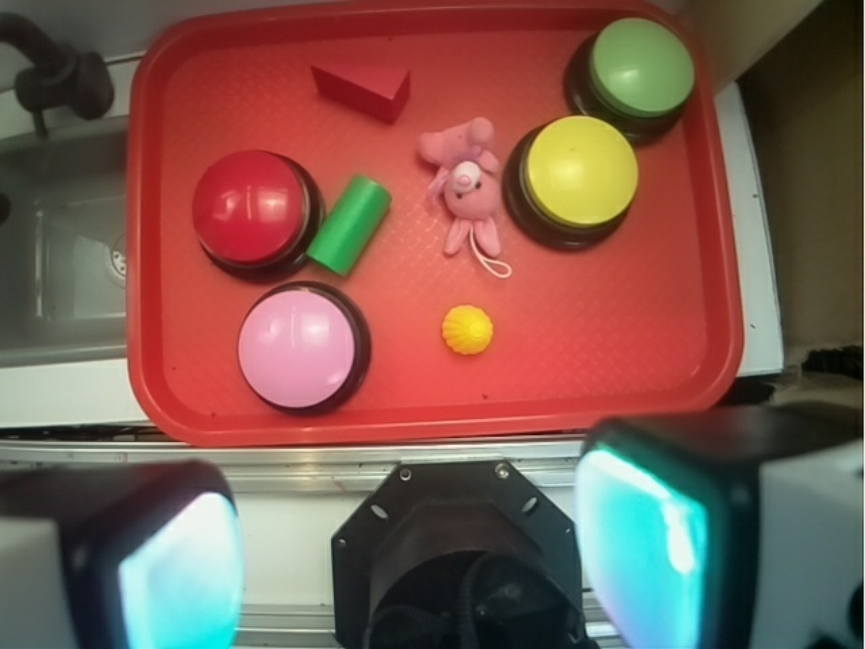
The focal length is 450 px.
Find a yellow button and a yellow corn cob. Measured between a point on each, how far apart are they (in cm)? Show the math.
Yellow button: at (580, 171), depth ≈ 27.1 cm
Yellow corn cob: at (468, 329), depth ≈ 28.5 cm
Difference in the image plane ≈ 11.9 cm
Depth difference = 28.5 − 27.1 = 1.4 cm
Distance = √(difference in the image plane² + depth difference²) = √(11.9² + 1.4²) = 12.0 cm
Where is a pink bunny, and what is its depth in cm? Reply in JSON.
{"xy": [464, 189], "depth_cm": 27.5}
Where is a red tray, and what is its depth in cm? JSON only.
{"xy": [676, 338], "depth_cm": 30.5}
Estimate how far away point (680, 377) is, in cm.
30.3
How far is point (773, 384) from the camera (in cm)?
30.9
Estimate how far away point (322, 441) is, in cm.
28.8
